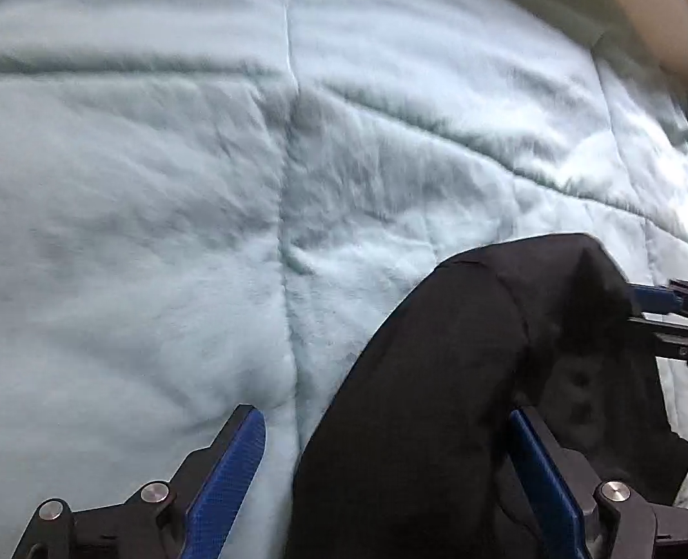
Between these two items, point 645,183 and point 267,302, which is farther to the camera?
point 645,183

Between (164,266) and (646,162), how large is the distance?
47.9 centimetres

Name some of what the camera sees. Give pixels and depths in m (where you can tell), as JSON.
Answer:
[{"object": "black garment", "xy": [431, 354]}, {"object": "bed", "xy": [140, 186], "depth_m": 0.098}]

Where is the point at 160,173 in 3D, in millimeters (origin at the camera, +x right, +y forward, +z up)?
(-52, 102, 30)

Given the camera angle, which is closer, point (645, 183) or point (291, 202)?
point (291, 202)

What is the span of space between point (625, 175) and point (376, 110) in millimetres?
289

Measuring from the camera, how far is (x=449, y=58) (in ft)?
0.625

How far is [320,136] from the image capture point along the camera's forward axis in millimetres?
134

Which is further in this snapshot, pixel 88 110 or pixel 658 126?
pixel 658 126

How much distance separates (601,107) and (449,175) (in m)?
0.276

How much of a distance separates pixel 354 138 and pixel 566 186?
0.535 feet

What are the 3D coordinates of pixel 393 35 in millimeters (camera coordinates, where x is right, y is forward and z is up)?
(21, 172, 123)

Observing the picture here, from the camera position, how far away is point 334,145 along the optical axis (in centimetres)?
13.6

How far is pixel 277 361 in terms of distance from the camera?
0.111 meters

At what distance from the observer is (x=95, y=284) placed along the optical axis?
88mm

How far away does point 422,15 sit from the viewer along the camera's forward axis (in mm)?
191

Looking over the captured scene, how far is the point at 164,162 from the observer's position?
4.06 inches

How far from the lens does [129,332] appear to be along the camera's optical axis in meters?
0.090
